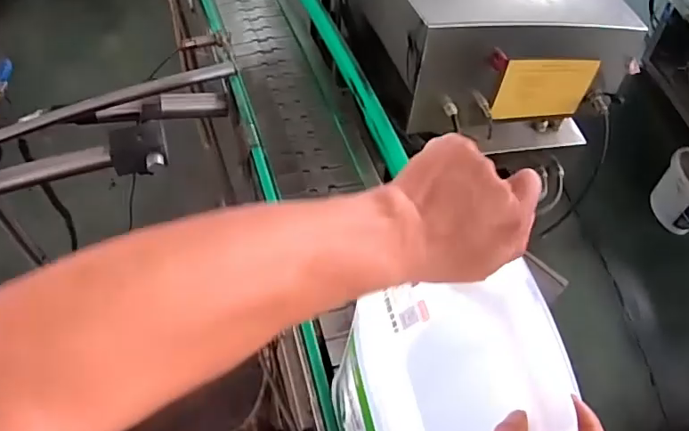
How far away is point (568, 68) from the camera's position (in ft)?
2.989

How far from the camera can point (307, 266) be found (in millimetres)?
255

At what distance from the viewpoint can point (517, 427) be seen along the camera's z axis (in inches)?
12.96

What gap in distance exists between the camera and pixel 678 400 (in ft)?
5.817

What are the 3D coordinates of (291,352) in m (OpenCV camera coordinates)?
(-0.069, 0.180, 0.709)

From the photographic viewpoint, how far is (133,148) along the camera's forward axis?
0.750 meters

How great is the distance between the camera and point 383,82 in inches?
40.24

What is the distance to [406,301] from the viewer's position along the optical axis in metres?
0.424

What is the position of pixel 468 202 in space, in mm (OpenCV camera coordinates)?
(82, -10, 355)

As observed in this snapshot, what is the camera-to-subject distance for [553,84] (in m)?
0.935

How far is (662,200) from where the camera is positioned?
7.098 ft

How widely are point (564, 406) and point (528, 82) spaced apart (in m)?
0.700

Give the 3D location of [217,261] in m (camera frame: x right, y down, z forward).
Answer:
(-0.052, 0.018, 0.219)
